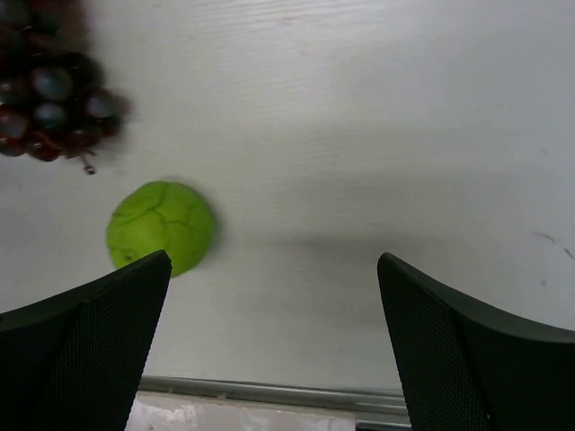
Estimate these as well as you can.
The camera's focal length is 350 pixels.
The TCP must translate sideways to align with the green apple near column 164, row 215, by 75 mm left.
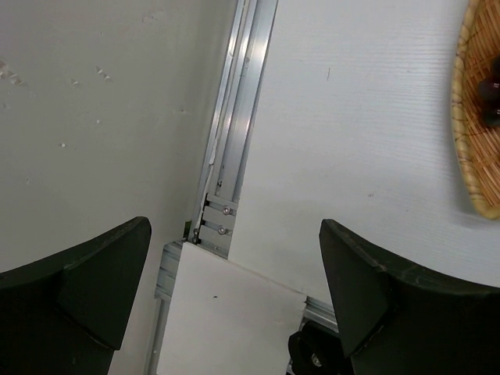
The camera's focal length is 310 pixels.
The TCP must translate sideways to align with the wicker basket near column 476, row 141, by 201 mm right.
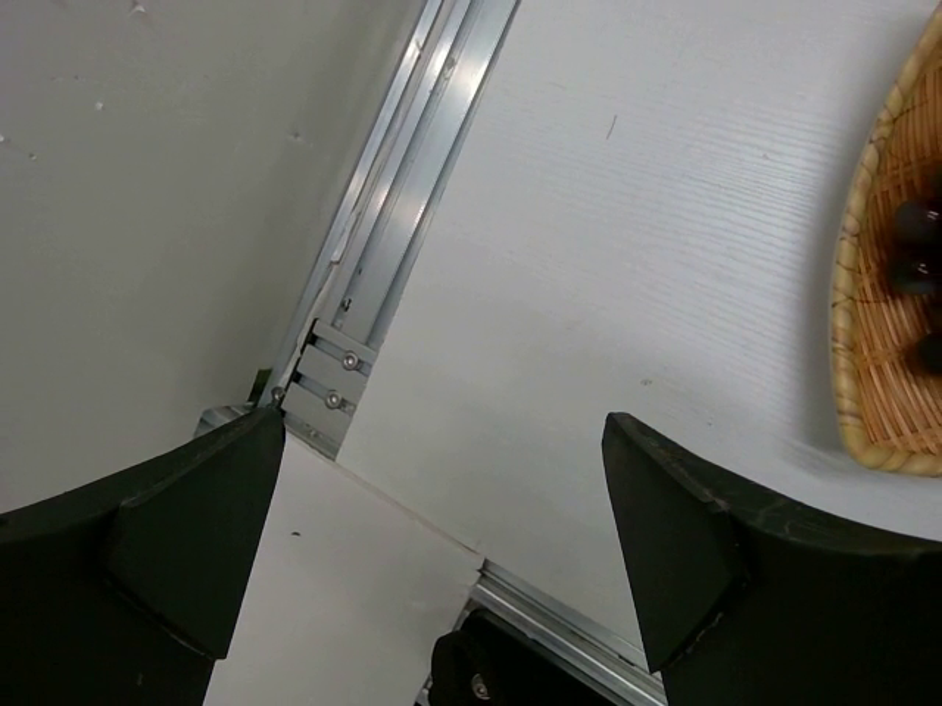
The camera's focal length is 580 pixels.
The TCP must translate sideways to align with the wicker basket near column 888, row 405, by 189 mm right.
